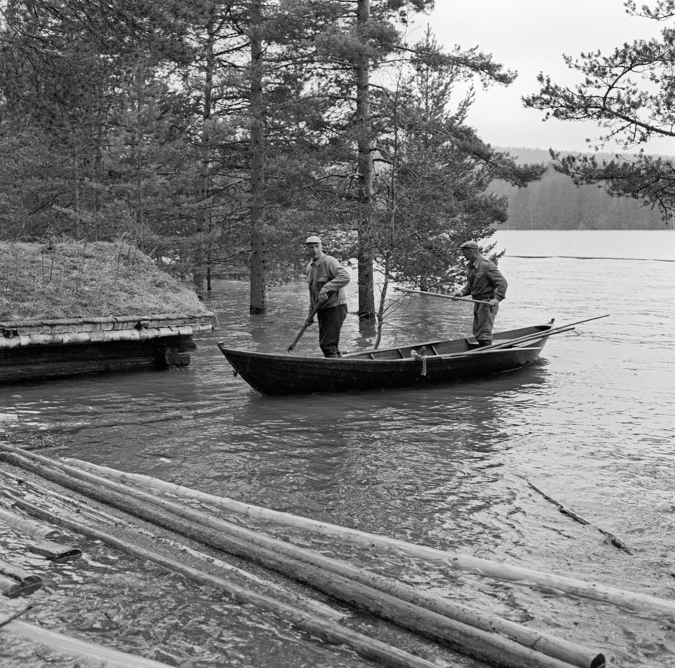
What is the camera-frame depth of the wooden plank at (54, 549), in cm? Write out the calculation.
Opposite edges: (30, 544), (75, 555)
Real span across the line of sight ≈ 30.7 cm
Apparent span = √((75 − 30)² + (555 − 544)²) = 46 px
Focal length ≈ 710 px
Depth = focal length × real span / apparent span = 710 × 30.7 / 46 = 473.8 cm
